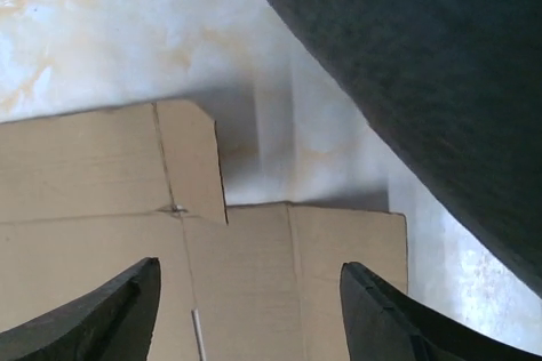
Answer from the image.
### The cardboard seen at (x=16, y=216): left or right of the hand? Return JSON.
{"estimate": "left"}

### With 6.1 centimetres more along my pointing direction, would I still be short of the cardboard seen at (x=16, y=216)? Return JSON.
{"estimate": true}

